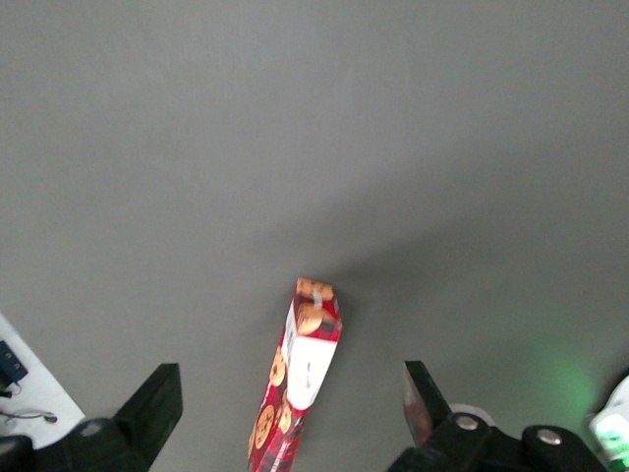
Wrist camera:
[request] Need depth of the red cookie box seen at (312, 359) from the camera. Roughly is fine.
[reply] The camera is 37 cm from the red cookie box seen at (312, 359).
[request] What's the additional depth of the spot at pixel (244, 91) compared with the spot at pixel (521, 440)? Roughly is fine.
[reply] Depth difference is 27 cm.
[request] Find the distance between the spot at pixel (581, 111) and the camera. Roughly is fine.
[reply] Estimated at 38 cm.
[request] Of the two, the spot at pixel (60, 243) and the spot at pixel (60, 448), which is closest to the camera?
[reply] Looks like the spot at pixel (60, 448).
